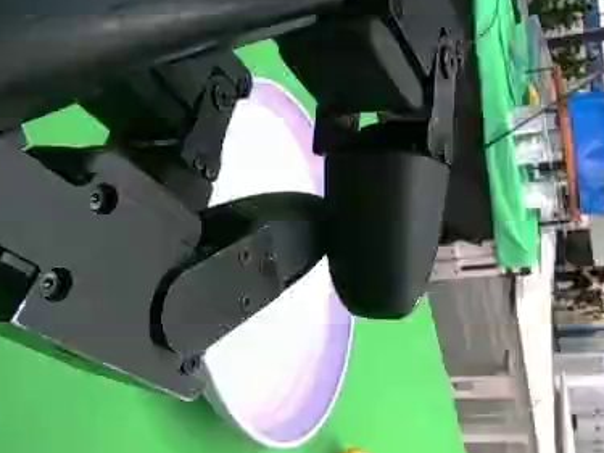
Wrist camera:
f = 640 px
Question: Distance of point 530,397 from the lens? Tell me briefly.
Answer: Close to 129.6 centimetres.

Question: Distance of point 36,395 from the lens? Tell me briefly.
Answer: Close to 23.0 centimetres.

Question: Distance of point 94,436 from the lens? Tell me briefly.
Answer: Close to 25.3 centimetres.

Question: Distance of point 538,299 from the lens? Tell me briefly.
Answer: Close to 147.7 centimetres.

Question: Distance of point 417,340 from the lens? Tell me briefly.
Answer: Close to 65.8 centimetres.

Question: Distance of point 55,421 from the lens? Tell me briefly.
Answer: Close to 23.6 centimetres.

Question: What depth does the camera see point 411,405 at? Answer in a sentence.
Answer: It's roughly 62.0 centimetres from the lens.

